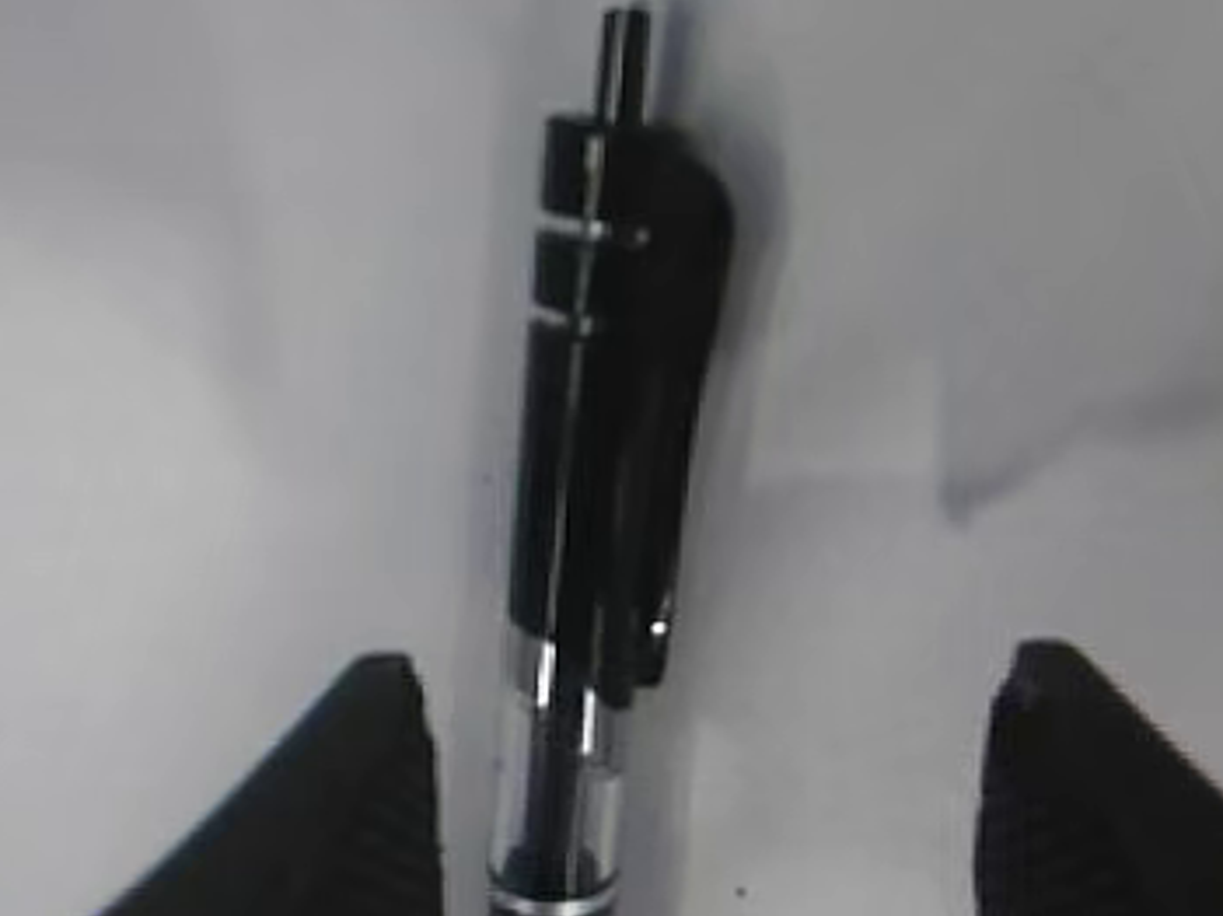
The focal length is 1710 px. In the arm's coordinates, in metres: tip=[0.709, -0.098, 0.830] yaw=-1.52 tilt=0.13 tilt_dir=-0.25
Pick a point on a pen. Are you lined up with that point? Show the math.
Pen: at (588, 442)
Where the gripper would land: (685, 564)
Offset right in the picture ≈ -0.007 m
Offset up in the picture ≈ 0.012 m
Picture right, in the arm's axes = (cos(yaw), sin(yaw)) = (cos(-1.52), sin(-1.52)) = (0.051, -0.999)
Picture up, in the arm's axes = (-sin(yaw), cos(yaw)) = (0.999, 0.051)
Move = offset right · picture right + offset up · picture up = -0.007 · (0.051, -0.999) + 0.012 · (0.999, 0.051) = (0.012, 0.008) m
New position = tip + move = (0.709, -0.098) + (0.012, 0.008) = (0.721, -0.090) m
Length of the move = √(0.012² + 0.008²) = 0.014 m
Lined up (within 0.02 m)? 0.014 < 0.02, so yes
